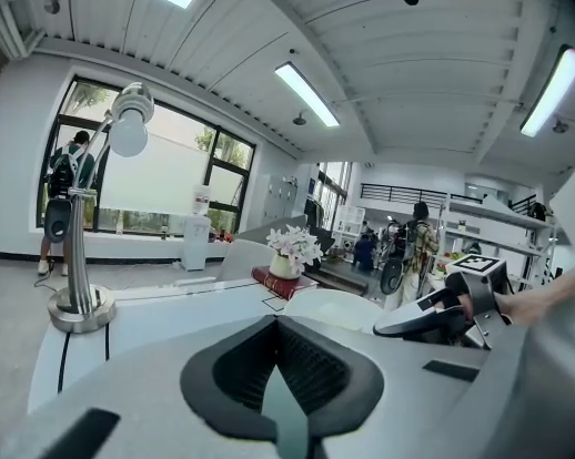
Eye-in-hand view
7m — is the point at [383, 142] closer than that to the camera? Yes.
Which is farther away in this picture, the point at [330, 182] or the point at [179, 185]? The point at [330, 182].
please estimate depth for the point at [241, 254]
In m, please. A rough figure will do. 1.1m.
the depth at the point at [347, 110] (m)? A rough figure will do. 2.2m.
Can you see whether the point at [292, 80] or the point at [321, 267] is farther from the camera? The point at [321, 267].
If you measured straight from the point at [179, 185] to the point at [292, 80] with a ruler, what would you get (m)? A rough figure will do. 2.3m.
